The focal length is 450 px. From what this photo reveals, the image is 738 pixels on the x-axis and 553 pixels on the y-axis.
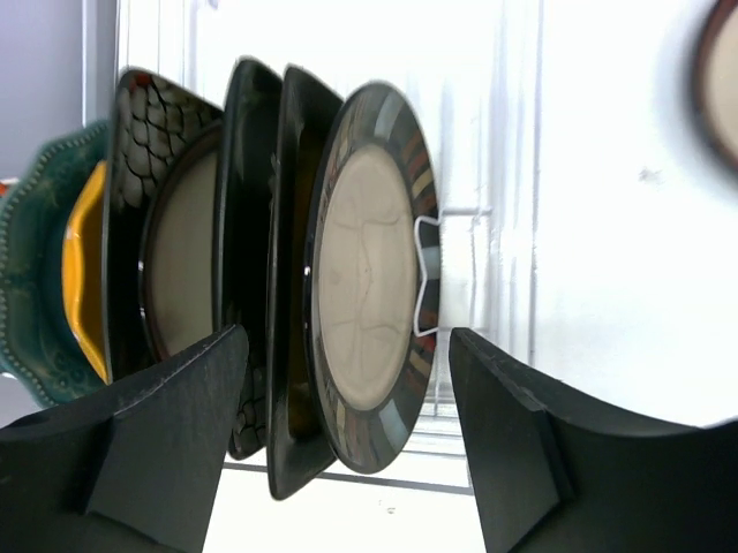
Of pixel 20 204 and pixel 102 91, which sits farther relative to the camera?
pixel 102 91

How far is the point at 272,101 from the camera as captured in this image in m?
0.212

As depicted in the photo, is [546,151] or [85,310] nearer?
[85,310]

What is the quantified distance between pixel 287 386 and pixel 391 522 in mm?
273

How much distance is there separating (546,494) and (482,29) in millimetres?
400

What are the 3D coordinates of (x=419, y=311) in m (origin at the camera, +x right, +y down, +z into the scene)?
(0.040, 0.021, 0.332)

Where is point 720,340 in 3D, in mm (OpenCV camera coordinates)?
(281, 45, 352)

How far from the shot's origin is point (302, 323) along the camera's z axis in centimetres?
18.5

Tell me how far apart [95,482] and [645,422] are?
0.282 feet

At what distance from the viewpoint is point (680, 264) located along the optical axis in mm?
356

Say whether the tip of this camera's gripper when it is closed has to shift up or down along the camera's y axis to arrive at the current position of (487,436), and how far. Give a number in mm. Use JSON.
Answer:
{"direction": "down", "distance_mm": 20}

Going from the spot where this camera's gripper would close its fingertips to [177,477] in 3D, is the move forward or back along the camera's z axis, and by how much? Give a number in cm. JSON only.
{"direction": "back", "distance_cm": 5.2}

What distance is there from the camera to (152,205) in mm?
215

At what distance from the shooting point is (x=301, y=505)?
41.5 centimetres

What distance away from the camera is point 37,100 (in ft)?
1.280

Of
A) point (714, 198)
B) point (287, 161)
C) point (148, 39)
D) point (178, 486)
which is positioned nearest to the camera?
point (178, 486)

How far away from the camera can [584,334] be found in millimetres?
370

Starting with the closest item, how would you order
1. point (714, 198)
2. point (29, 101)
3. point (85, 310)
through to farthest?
point (85, 310)
point (714, 198)
point (29, 101)

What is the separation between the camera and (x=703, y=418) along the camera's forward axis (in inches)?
13.98

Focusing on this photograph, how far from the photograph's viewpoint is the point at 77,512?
0.065 m

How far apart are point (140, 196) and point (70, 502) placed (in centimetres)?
20.4

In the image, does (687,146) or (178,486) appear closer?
(178,486)

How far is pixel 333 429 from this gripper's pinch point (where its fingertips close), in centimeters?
6.8

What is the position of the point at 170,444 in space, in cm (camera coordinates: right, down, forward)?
(-4.1, 3.4, 9.4)

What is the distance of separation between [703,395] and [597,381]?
8.0 centimetres

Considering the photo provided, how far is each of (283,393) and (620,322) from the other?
0.300 metres

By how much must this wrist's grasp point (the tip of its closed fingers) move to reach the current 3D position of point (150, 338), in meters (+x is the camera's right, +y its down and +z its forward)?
(-0.097, 0.009, 0.066)
